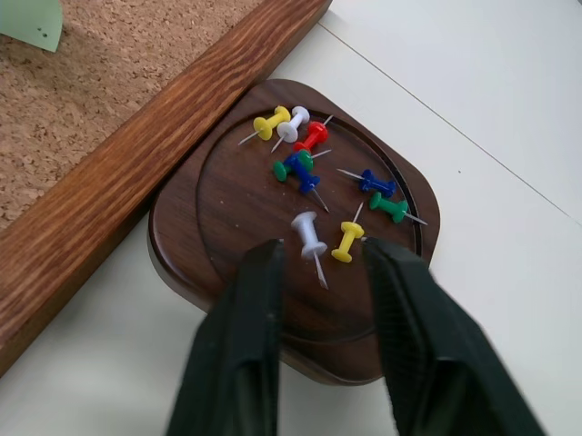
checking depth order, the tray @ column 227, row 218 or pixel column 377, row 186 nearer the camera? The tray @ column 227, row 218.
Seen from the camera, which is farther off, pixel column 44, row 415 or pixel column 435, row 318? Pixel column 44, row 415.
Does the camera see pixel column 227, row 138 at a greater distance than pixel column 368, row 141? Nope.
